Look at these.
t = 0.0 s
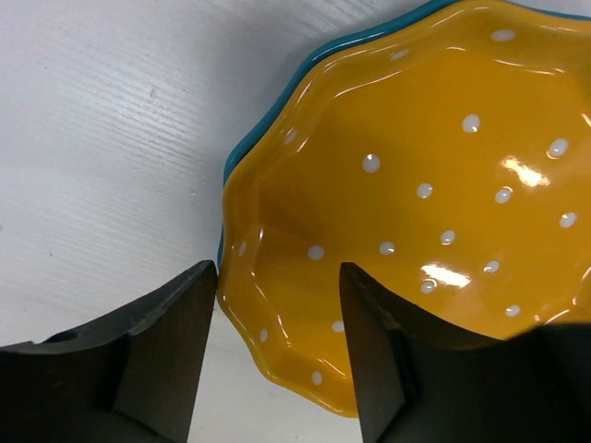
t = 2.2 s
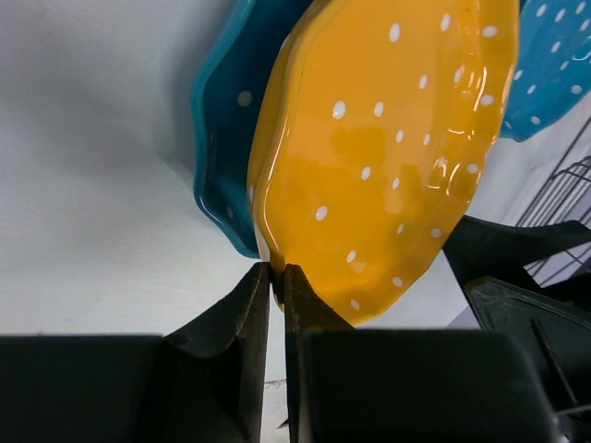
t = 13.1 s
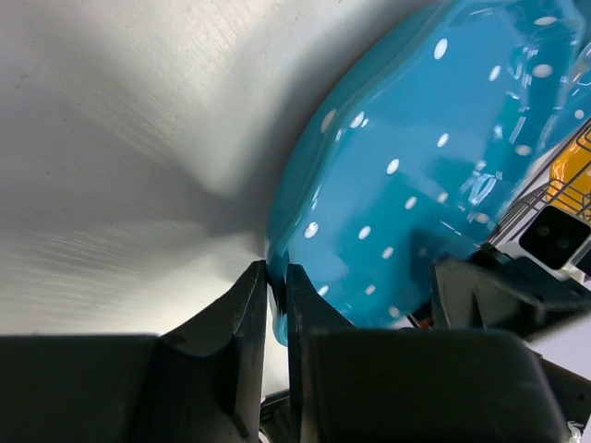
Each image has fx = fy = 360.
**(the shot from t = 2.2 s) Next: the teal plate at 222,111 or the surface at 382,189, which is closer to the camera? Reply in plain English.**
the teal plate at 222,111

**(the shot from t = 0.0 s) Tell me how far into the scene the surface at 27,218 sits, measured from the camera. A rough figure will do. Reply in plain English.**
Roughly 170 millimetres from the viewpoint.

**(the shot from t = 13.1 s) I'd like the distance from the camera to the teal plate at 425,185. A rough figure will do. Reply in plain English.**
191 millimetres from the camera.

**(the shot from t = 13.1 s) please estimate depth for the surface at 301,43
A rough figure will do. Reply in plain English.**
105 millimetres or so.

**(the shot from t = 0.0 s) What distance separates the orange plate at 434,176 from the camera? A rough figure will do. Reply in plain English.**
Looks like 148 millimetres.

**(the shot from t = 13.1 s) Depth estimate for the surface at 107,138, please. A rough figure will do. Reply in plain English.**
Approximately 90 millimetres.

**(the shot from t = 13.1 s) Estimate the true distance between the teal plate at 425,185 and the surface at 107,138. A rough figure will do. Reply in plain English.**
I get 154 millimetres.

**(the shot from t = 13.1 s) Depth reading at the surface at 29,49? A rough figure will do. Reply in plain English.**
Maybe 68 millimetres.

